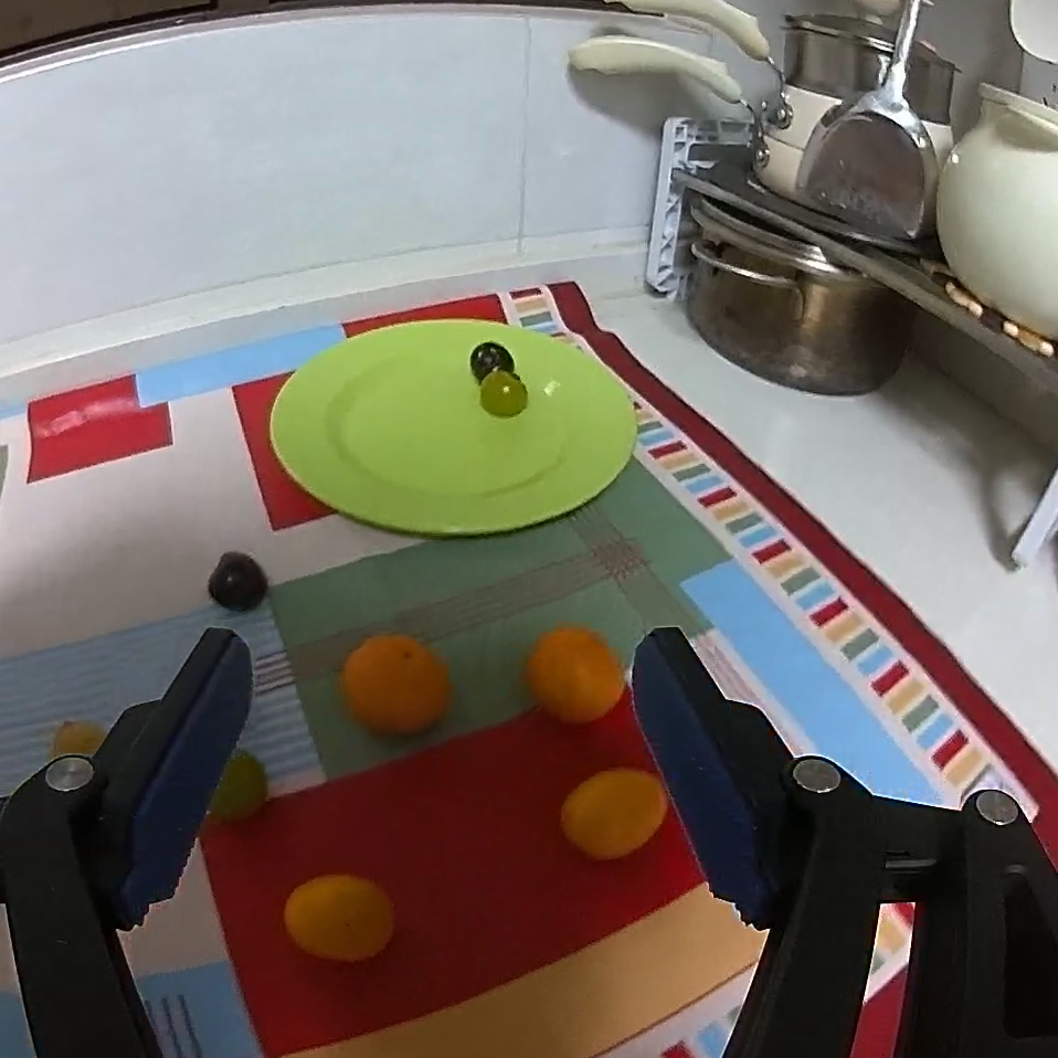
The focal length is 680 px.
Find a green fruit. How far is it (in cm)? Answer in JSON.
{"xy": [239, 796], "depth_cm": 21.8}
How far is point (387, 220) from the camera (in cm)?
49.1
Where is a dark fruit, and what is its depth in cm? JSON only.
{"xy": [239, 582], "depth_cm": 30.2}
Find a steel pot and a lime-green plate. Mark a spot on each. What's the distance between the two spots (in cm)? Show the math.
Steel pot: at (772, 303), depth ~ 44.3 cm
Lime-green plate: at (385, 433), depth ~ 41.8 cm
Offset across the image ~ 28.9 cm
Depth offset = 44.3 - 41.8 = 2.5 cm
Distance = sqrt(offset across the image**2 + depth offset**2) = sqrt(28.9**2 + 2.5**2) = 29.0 cm
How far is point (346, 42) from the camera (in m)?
0.400
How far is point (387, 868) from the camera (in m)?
0.213
